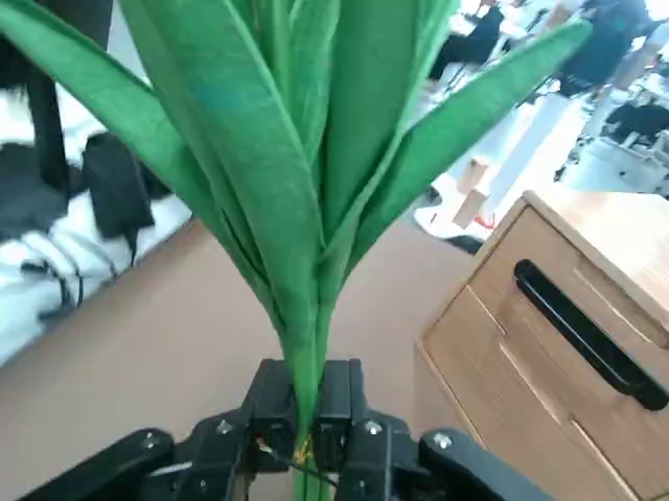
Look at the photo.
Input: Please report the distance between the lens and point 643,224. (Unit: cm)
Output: Somewhere near 53.7 cm.
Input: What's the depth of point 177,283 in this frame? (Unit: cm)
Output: Its depth is about 62.9 cm.
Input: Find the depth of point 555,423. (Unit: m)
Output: That's 0.487 m.
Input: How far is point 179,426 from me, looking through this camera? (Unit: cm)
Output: Close to 47.8 cm.
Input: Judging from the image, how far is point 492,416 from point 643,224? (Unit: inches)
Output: My estimate is 13.0 in.
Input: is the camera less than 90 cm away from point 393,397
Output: Yes
